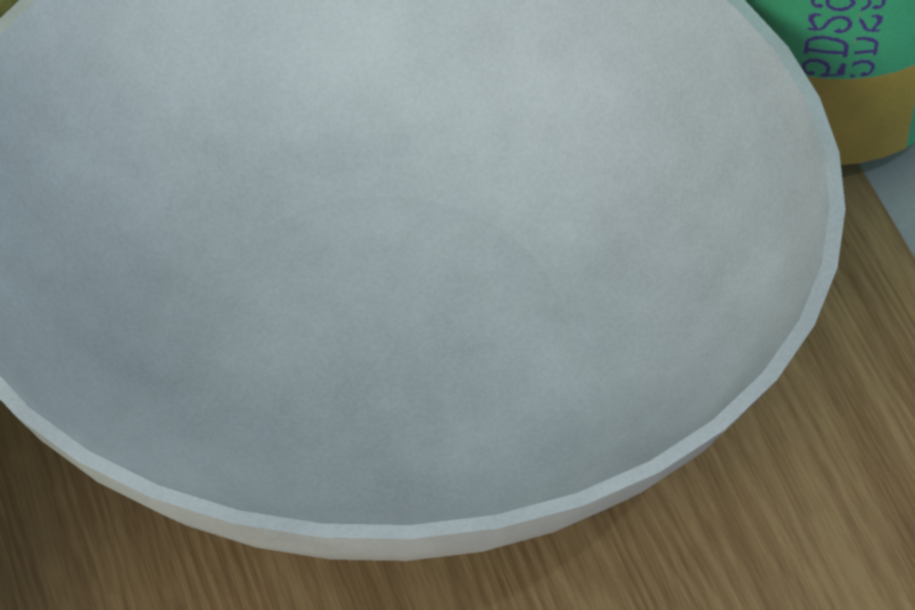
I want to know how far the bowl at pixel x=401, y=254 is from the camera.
60.2 cm
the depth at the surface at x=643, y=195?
60.1 cm
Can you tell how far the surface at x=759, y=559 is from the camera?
55.5 cm
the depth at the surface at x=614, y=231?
60.1 cm
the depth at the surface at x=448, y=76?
62.2 cm
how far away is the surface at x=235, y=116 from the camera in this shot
61.6 cm
